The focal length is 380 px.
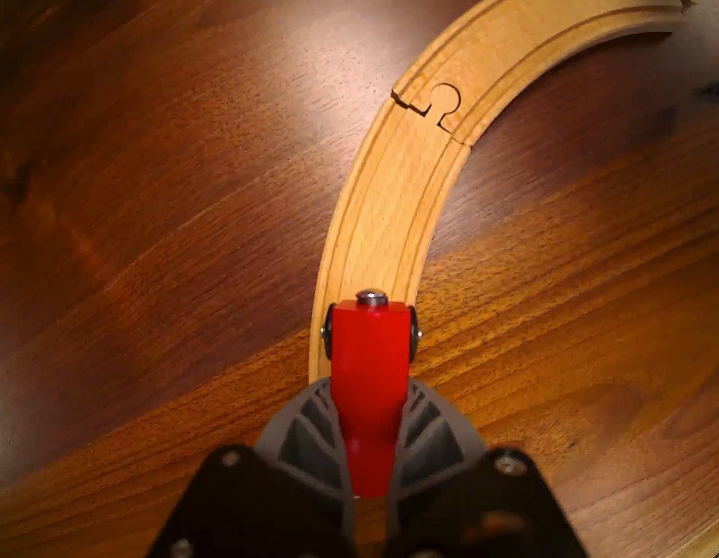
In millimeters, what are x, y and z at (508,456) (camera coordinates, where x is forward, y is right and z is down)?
(77, 33, 39)

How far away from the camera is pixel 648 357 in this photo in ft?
0.526

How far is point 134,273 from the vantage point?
0.524 feet

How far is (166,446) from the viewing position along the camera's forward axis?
6.44 inches

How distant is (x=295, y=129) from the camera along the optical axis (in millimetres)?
156

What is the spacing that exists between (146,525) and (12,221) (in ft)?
0.542

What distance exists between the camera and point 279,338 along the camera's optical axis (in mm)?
161

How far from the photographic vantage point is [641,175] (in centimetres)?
15.6

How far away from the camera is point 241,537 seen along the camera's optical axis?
59mm

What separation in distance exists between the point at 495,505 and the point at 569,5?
193 millimetres

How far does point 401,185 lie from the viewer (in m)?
0.147

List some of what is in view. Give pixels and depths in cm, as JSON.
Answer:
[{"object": "small glossy red toy train", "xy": [368, 355], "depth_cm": 11.3}]

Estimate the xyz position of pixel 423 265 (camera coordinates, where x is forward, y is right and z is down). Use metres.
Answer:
(0.148, 0.026, -0.005)

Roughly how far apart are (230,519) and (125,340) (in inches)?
5.11

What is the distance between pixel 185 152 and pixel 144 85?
0.126 ft
